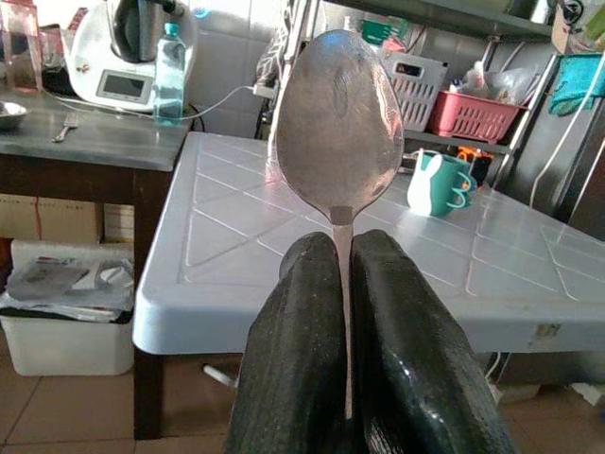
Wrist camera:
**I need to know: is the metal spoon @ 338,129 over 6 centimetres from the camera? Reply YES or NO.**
YES

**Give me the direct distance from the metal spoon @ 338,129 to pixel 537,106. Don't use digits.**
one hundred twenty-six centimetres

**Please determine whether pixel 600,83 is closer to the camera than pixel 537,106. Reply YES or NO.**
YES

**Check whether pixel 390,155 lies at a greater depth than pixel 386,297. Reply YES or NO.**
YES

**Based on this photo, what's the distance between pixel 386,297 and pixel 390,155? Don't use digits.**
six centimetres

